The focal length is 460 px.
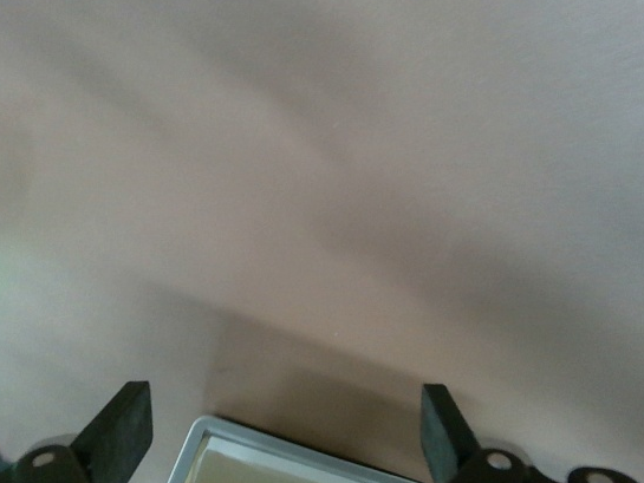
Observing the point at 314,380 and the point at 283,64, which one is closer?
the point at 283,64

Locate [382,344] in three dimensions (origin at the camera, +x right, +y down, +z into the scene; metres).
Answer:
(0.044, 0.076, 0.341)

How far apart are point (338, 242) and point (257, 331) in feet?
0.39

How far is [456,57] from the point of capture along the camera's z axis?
209 mm

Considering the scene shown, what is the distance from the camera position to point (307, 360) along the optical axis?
37.2 centimetres

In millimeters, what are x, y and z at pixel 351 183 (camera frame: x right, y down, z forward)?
(17, -33, 262)

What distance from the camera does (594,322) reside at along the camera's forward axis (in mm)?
287

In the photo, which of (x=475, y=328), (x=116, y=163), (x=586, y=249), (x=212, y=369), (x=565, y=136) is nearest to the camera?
(x=565, y=136)

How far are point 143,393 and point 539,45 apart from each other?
0.21 metres

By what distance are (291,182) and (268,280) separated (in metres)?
0.09

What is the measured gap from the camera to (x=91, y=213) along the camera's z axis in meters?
0.32

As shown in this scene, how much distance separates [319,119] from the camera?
0.24 meters

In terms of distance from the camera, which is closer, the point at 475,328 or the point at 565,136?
the point at 565,136

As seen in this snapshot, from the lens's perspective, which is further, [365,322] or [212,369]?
[212,369]

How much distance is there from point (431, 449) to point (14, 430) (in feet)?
2.17

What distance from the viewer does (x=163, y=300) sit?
0.36 m

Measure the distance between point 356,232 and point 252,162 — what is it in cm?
7.5

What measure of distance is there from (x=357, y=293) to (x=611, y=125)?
0.573 feet

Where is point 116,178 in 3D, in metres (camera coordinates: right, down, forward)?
(-0.134, -0.041, 0.296)

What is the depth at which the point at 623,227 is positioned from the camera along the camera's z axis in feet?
0.80

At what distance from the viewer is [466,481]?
3.89 inches

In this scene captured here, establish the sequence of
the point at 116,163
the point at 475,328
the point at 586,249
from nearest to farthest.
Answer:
the point at 586,249 → the point at 116,163 → the point at 475,328

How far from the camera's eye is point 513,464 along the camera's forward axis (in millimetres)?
103
